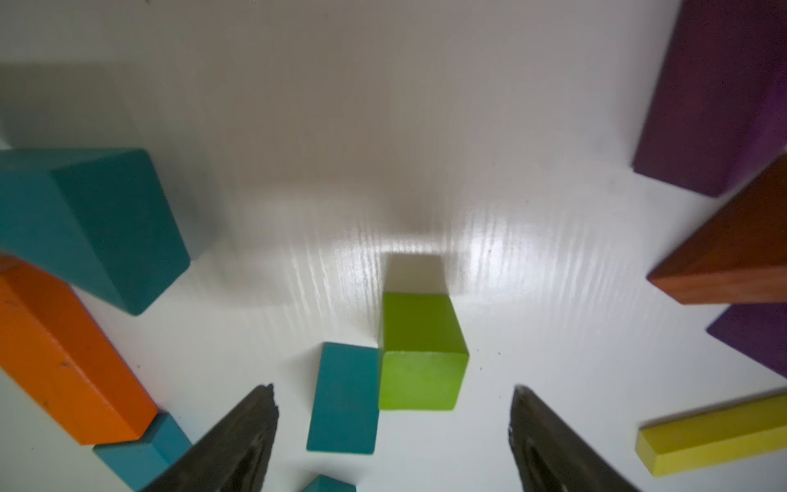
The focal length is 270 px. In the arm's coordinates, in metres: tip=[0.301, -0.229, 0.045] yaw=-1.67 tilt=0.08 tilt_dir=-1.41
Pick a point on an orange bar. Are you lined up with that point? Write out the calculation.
Orange bar: pixel (99, 386)
Where the gripper would land: (391, 389)
Gap right in the image ≈ -0.121 m
Gap up in the image ≈ -0.012 m
Image right, in the arm's axes = (cos(yaw), sin(yaw)) = (cos(-1.67), sin(-1.67)) = (-0.099, -0.995)
Image up, in the arm's axes = (-sin(yaw), cos(yaw)) = (0.995, -0.099)
Move = gap right · image right + gap up · image up = -0.121 · (-0.099, -0.995) + (-0.012) · (0.995, -0.099) = (0.000, 0.122) m
New position = tip + move = (0.301, -0.229) + (0.000, 0.122) = (0.301, -0.107) m
Distance to move = √(0.000² + 0.122²) = 0.122 m
Lined up (within 0.02 m)? 0.122 ≥ 0.02, so no
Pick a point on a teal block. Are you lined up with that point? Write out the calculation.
Teal block: pixel (86, 216)
Where the gripper would land: (391, 389)
Gap right in the image ≈ -0.076 m
Gap up in the image ≈ 0.064 m
Image right, in the arm's axes = (cos(yaw), sin(yaw)) = (cos(-1.67), sin(-1.67)) = (-0.099, -0.995)
Image up, in the arm's axes = (-sin(yaw), cos(yaw)) = (0.995, -0.099)
Move = gap right · image right + gap up · image up = -0.076 · (-0.099, -0.995) + 0.064 · (0.995, -0.099) = (0.071, 0.069) m
New position = tip + move = (0.301, -0.229) + (0.071, 0.069) = (0.372, -0.160) m
Distance to move = √(0.071² + 0.069²) = 0.099 m
Lined up (within 0.02 m)? 0.099 ≥ 0.02, so no
